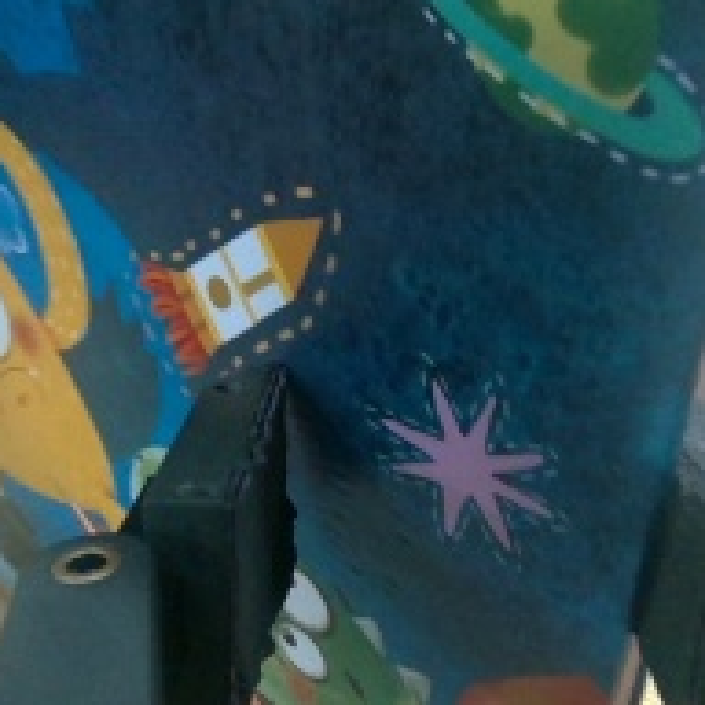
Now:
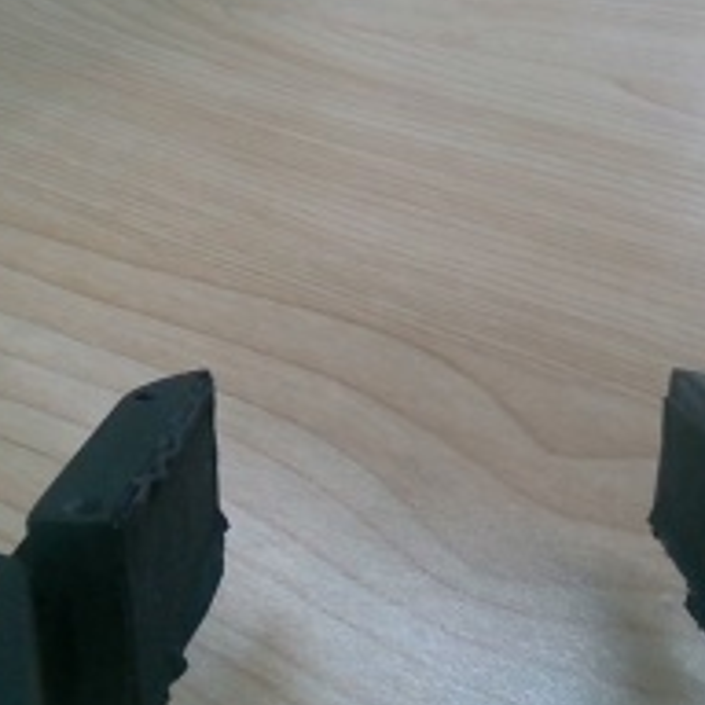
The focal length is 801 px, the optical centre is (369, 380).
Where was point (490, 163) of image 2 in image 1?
hidden
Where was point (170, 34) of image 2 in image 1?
hidden
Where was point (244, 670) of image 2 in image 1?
out of view
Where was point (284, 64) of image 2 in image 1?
hidden
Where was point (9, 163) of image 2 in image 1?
hidden
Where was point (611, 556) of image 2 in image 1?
out of view
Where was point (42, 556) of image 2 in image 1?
on the gripper
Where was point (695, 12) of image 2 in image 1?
out of view
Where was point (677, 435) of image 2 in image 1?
on the gripper
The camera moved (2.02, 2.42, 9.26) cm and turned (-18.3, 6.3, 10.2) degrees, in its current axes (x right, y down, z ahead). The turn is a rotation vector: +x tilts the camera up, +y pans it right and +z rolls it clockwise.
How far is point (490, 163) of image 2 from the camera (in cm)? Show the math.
In image 1: hidden, so can't triangulate
Estimated depth ≈ 18.2 cm
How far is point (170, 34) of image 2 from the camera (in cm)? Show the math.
In image 1: hidden, so can't triangulate
Estimated depth ≈ 23.0 cm
